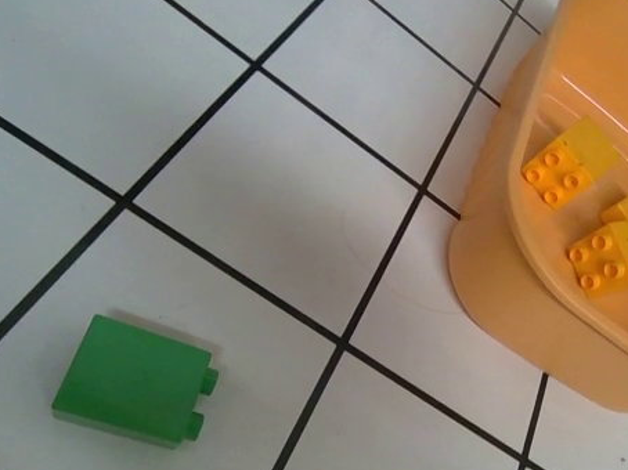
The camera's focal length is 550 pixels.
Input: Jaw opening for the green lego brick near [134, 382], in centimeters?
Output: Around 3.8 centimeters.
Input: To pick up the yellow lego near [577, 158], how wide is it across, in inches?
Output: Around 1.2 inches.
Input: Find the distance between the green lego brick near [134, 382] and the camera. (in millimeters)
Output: Around 169 millimeters.
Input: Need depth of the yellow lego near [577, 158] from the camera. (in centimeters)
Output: Around 29.5 centimeters.
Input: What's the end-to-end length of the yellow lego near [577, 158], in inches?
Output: Around 1.9 inches.
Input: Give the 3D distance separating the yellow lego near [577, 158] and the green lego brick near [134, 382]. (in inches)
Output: Around 9.6 inches.
